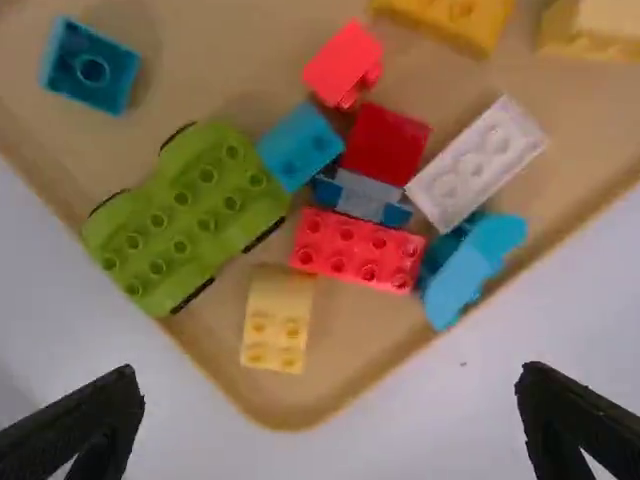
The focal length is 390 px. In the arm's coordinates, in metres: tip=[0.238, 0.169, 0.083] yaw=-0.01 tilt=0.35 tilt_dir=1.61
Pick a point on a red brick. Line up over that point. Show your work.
Red brick: at (357, 252)
Spot straight below the gripper: (334, 286)
Offset right in the picture ≈ 0.013 m
Offset up in the picture ≈ 0.020 m
Picture right, in the arm's axes = (cos(yaw), sin(yaw)) = (cos(-0.01), sin(-0.01)) = (1.000, -0.010)
Picture up, in the arm's axes = (-sin(yaw), cos(yaw)) = (0.010, 1.000)
Move = offset right * picture right + offset up * picture up = 0.013 * (1.000, -0.010) + 0.020 * (0.010, 1.000) = (0.013, 0.020) m
Target = tip + move = (0.238, 0.169) + (0.013, 0.020) = (0.251, 0.189) m
Distance to move = sqrt(0.013^2 + 0.020^2) = 0.024 m
Lined up already (within 0.02 m)? 0.024 >= 0.02, so no
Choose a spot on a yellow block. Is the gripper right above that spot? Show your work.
Yellow block: at (277, 325)
Spot straight below the gripper: (334, 286)
Offset right in the picture ≈ -0.028 m
Offset up in the picture ≈ -0.016 m
Picture right, in the arm's axes = (cos(yaw), sin(yaw)) = (cos(-0.01), sin(-0.01)) = (1.000, -0.010)
Picture up, in the arm's axes = (-sin(yaw), cos(yaw)) = (0.010, 1.000)
Move = offset right * picture right + offset up * picture up = -0.028 * (1.000, -0.010) + (-0.016) * (0.010, 1.000) = (-0.028, -0.016) m
Target = tip + move = (0.238, 0.169) + (-0.028, -0.016) = (0.210, 0.153) m
Distance to move = sqrt((-0.028)^2 + (-0.016)^2) = 0.032 m
Lined up (within 0.02 m)? 0.032 >= 0.02, so no
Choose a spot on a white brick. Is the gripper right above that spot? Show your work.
White brick: at (477, 165)
Spot straight below the gripper: (334, 286)
Offset right in the picture ≈ 0.069 m
Offset up in the picture ≈ 0.062 m
Picture right, in the arm's axes = (cos(yaw), sin(yaw)) = (cos(-0.01), sin(-0.01)) = (1.000, -0.010)
Picture up, in the arm's axes = (-sin(yaw), cos(yaw)) = (0.010, 1.000)
Move = offset right * picture right + offset up * picture up = 0.069 * (1.000, -0.010) + 0.062 * (0.010, 1.000) = (0.070, 0.061) m
Target = tip + move = (0.238, 0.169) + (0.070, 0.061) = (0.308, 0.230) m
Distance to move = sqrt(0.070^2 + 0.061^2) = 0.093 m
Lined up (within 0.02 m)? 0.093 >= 0.02, so no
